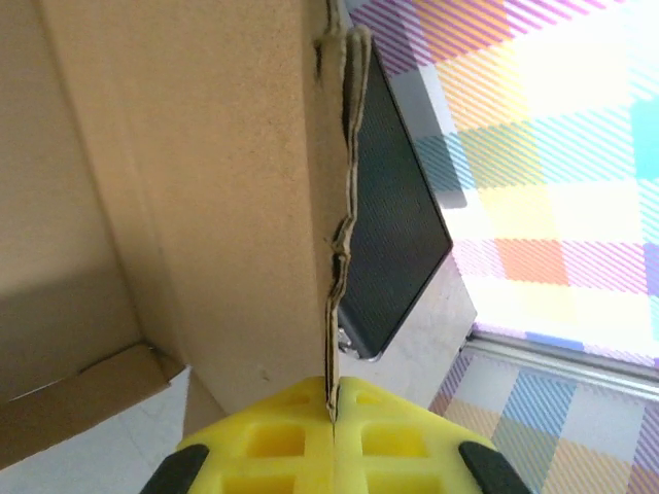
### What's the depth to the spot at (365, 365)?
around 530 mm

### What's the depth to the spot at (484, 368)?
around 738 mm

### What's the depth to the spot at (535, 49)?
around 388 mm

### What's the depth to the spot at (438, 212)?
around 502 mm

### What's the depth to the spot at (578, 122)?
around 411 mm

